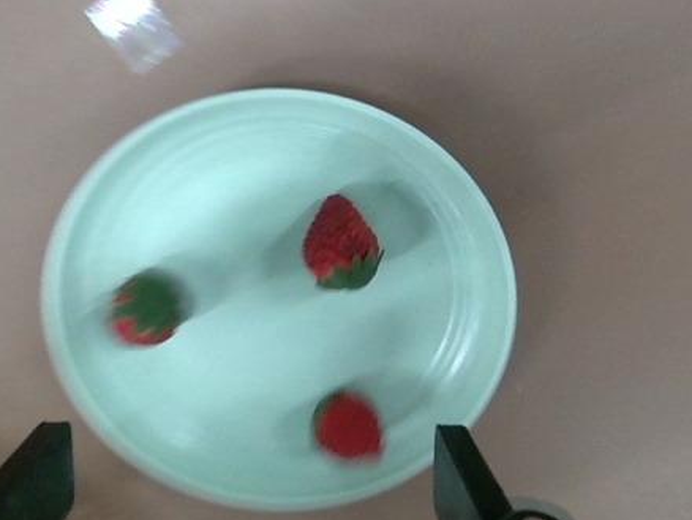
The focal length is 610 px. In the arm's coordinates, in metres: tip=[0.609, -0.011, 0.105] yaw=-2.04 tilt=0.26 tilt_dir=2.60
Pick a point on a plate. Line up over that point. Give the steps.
Plate: at (280, 293)
Where the gripper would land: (274, 258)
Offset right in the picture ~ 0.002 m
Offset up in the picture ~ -0.017 m
Picture right, in the arm's axes = (cos(yaw), sin(yaw)) = (cos(-2.04), sin(-2.04)) = (-0.452, -0.892)
Picture up, in the arm's axes = (-sin(yaw), cos(yaw)) = (0.892, -0.452)
Move = offset right * picture right + offset up * picture up = 0.002 * (-0.452, -0.892) + (-0.017) * (0.892, -0.452) = (-0.016, 0.006) m
Target = tip + move = (0.609, -0.011) + (-0.016, 0.006) = (0.593, -0.005) m
Distance to move = sqrt((-0.016)**2 + 0.006**2) = 0.017 m
Lined up to begin with (within 0.02 m)? 0.017 < 0.02, so yes
